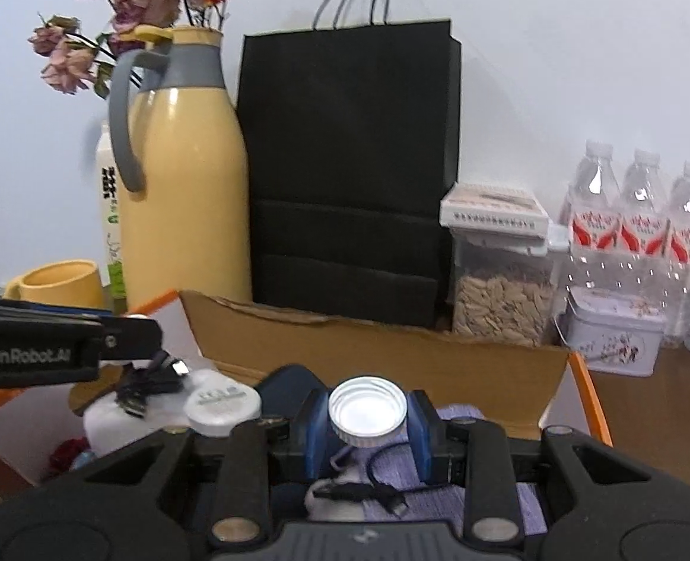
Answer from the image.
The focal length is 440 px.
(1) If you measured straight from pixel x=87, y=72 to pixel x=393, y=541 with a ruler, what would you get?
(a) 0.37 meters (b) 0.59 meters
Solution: b
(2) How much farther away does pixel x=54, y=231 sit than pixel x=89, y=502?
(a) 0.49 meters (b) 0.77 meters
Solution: b
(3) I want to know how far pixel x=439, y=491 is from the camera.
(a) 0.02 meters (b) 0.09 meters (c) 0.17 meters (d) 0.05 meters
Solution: c
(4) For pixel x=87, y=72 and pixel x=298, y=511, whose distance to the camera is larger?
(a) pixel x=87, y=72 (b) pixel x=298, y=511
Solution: a
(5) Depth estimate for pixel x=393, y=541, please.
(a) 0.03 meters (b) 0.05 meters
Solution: b
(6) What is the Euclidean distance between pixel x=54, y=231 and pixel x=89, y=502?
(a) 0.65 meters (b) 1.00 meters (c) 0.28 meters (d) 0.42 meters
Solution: b
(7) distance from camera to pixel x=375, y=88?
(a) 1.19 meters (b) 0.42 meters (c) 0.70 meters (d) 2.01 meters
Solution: b
